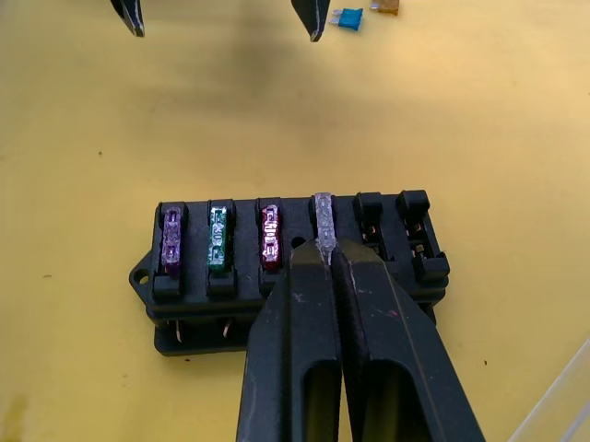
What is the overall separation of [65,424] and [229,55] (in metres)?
0.178

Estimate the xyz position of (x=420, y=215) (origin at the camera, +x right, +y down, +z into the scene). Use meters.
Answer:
(0.044, -0.001, 0.126)

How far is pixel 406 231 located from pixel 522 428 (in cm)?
7.3

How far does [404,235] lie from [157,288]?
0.270 ft

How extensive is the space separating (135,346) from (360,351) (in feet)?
0.311

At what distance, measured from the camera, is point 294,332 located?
6.1 cm

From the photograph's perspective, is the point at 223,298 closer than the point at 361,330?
No

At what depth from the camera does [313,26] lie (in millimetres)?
147

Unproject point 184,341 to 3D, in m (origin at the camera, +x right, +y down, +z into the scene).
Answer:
(-0.037, 0.041, 0.119)

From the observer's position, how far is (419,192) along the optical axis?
12.8 cm

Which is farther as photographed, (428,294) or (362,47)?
(362,47)

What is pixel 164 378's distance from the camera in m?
0.120

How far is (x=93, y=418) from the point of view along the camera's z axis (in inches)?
4.40

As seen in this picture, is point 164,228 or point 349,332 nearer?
point 349,332

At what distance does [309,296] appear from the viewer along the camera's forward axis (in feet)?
0.224

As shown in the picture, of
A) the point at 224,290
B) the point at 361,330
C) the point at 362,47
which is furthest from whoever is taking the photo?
the point at 362,47

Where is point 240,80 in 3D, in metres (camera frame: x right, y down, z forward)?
(-0.029, -0.072, 0.187)

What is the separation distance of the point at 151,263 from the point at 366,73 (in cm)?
15.0

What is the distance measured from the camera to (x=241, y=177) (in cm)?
15.8

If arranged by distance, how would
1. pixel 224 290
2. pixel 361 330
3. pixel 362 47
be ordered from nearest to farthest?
pixel 361 330 → pixel 224 290 → pixel 362 47

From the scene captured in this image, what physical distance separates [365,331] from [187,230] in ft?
0.261

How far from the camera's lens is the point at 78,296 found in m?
0.129

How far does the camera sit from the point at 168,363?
12.2cm
